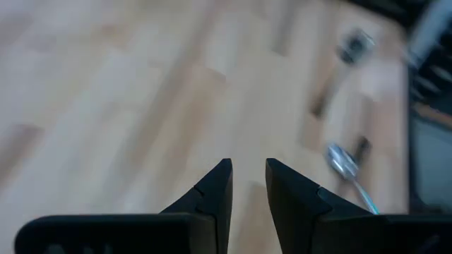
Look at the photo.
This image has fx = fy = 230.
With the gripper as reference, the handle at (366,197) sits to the right.
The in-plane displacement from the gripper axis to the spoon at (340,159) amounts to 154 mm to the right and 101 mm down.
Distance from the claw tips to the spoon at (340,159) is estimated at 276 mm.
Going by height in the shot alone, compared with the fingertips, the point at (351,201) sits lower.
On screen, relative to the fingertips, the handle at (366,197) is lower.
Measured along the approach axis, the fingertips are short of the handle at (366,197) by 173 mm.
